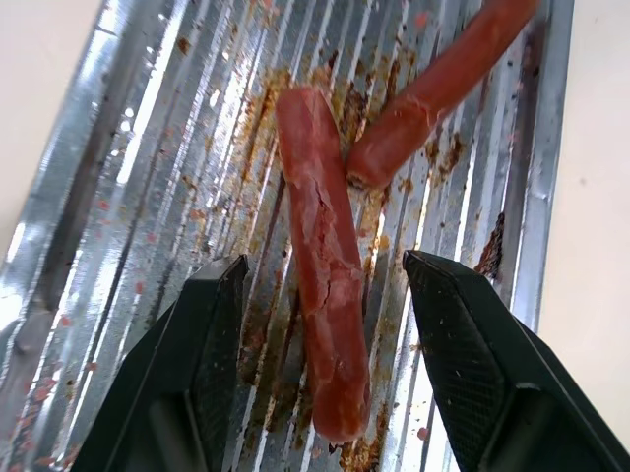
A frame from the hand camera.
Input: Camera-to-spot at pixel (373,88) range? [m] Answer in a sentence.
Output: Measured from the camera, the spot at pixel (373,88) is 0.120 m away.
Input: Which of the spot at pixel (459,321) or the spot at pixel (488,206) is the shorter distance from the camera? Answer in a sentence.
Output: In this photo, of the spot at pixel (459,321) and the spot at pixel (488,206), the one closer to the camera is the spot at pixel (459,321).
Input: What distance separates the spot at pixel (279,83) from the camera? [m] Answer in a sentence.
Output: From the lens, the spot at pixel (279,83) is about 0.119 m away.
